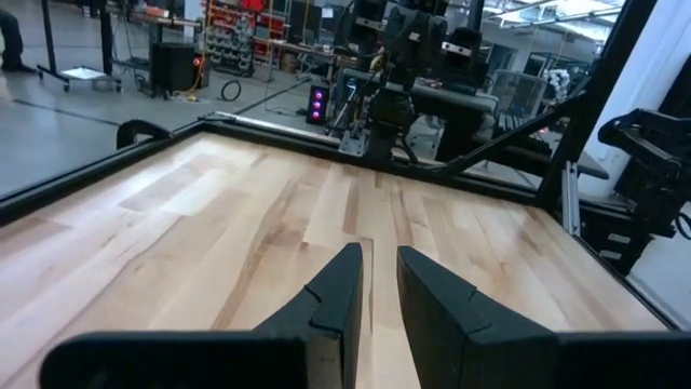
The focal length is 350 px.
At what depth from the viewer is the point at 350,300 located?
7.0 centimetres

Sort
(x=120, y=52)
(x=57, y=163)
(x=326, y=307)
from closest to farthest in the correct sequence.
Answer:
(x=326, y=307), (x=57, y=163), (x=120, y=52)

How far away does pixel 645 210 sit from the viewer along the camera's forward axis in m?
0.650

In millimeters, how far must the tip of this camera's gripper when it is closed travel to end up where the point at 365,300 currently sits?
255

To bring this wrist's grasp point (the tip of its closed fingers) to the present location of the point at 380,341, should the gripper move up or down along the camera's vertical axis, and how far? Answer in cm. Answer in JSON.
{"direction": "down", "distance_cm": 10.6}

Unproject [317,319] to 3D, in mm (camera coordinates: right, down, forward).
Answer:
(-6, 22, 62)

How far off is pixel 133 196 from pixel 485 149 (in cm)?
62.0

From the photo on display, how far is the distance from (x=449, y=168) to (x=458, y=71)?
0.827 ft

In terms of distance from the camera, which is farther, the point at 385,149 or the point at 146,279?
the point at 385,149

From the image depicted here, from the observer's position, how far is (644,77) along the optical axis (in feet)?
4.474

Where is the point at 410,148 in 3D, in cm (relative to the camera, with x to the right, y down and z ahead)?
(14.2, -11.3, 80.3)

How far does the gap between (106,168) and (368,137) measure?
1.505 ft

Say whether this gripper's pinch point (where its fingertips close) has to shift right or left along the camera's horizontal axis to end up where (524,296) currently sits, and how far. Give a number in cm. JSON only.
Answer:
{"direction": "right", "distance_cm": 19.8}

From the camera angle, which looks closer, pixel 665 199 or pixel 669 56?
pixel 665 199

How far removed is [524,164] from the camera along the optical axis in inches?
36.21

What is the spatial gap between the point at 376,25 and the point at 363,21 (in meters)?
0.021

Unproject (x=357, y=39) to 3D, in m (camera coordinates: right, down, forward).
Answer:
(0.013, -0.238, 0.524)

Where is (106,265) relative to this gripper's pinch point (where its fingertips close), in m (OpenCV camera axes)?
(-0.232, 0.042, 0.207)

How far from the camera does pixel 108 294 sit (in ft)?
0.942

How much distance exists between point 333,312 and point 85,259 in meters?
0.351

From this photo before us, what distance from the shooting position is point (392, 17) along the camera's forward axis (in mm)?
504

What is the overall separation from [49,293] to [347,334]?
322 millimetres

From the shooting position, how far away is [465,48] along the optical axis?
51.9cm

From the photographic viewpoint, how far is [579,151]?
0.675m

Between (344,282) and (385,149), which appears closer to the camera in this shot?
(344,282)

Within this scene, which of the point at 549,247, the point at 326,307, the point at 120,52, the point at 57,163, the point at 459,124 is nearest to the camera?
the point at 326,307

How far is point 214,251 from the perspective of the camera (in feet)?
1.223
